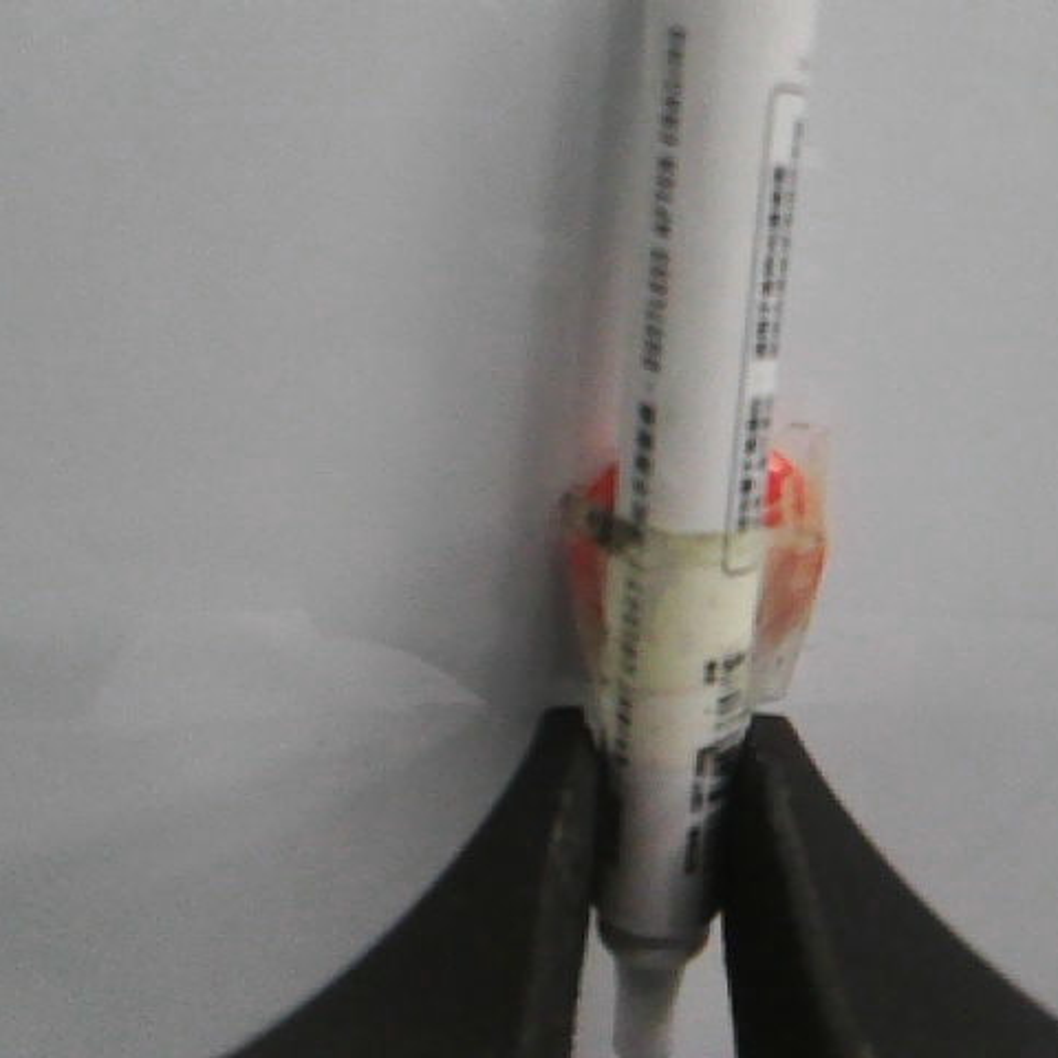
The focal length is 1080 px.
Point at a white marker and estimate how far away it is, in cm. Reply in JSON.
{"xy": [724, 60], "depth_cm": 9.1}
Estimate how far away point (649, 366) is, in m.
0.099
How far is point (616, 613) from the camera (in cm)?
10.6
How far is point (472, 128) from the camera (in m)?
0.105
